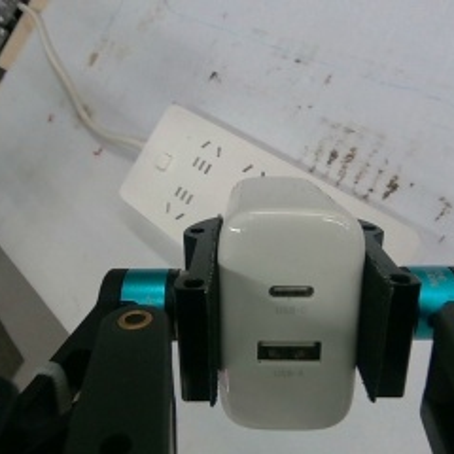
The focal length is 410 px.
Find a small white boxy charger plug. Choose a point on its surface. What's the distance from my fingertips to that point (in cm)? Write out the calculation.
Where the fingertips would meet: pixel (268, 250), depth ≈ 11.2 cm
Small white boxy charger plug: pixel (290, 250), depth ≈ 8.2 cm
Ahead = object depth − fingertip depth = 8.2 − 11.2 = -3.0 cm
Right of the fingertips ≈ 0.2 cm
Down from the fingertips ≈ -0.2 cm
Straight-line distance = √(ahead² + right² + down²) = √((-3.0)² + 0.2² + (-0.2)²) = 3.0 cm
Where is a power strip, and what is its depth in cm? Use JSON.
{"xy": [195, 159], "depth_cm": 30.1}
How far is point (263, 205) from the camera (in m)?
0.084
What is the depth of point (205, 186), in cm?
29.2
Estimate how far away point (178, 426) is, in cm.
29.0
